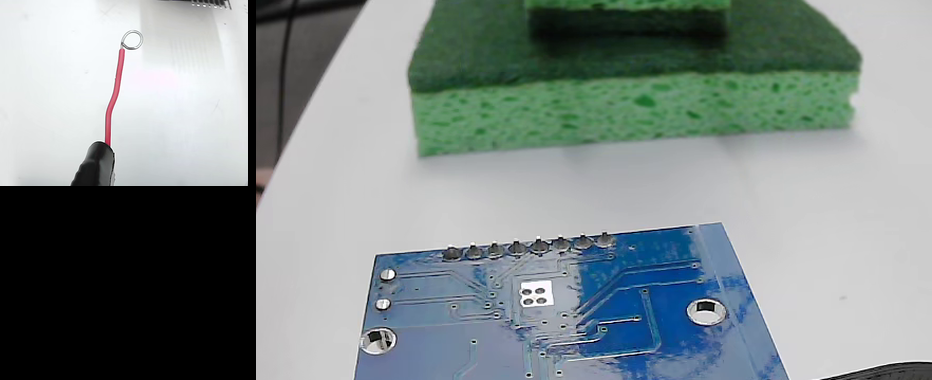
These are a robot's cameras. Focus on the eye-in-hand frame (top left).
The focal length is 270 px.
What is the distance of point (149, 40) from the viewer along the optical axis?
28.1 centimetres

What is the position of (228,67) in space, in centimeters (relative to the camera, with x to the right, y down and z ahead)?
(10.5, -2.9, 26.9)

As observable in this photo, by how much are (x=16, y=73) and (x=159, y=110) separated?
0.159 m

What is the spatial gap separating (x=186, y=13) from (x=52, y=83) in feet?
0.563

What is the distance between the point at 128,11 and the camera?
11.66 inches

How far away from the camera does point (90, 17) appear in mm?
294

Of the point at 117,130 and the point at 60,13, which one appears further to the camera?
the point at 60,13

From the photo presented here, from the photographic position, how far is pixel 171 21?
292 mm

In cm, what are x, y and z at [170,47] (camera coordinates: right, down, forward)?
(4.1, -4.9, 27.8)

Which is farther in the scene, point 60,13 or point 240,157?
point 60,13

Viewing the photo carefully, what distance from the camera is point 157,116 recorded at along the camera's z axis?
0.250m

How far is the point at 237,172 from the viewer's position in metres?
0.228

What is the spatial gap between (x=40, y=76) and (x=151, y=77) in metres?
0.115

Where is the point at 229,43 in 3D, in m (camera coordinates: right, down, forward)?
(0.112, -0.058, 0.281)

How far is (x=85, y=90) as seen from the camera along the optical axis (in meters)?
0.260

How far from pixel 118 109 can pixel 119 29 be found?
9.2 centimetres

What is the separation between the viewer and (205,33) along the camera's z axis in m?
0.285

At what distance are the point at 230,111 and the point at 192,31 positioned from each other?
0.099 m

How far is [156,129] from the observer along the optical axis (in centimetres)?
24.6

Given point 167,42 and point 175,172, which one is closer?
point 175,172

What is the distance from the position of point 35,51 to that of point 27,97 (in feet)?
0.180
